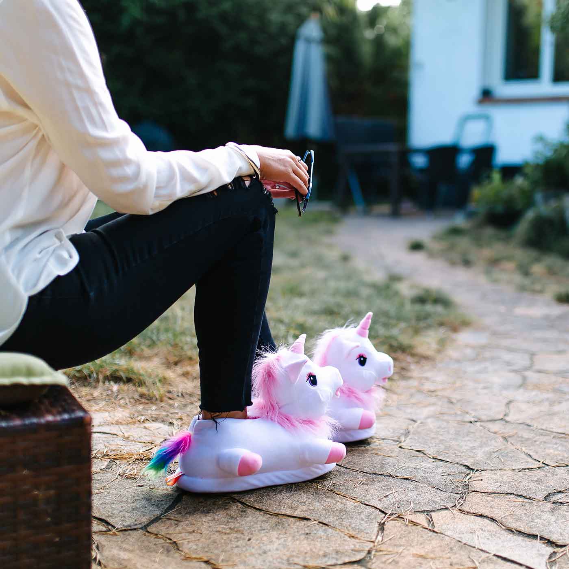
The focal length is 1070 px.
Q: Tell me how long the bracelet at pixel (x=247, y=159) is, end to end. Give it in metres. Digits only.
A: 0.07
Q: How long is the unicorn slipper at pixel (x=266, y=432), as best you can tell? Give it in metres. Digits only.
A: 0.32
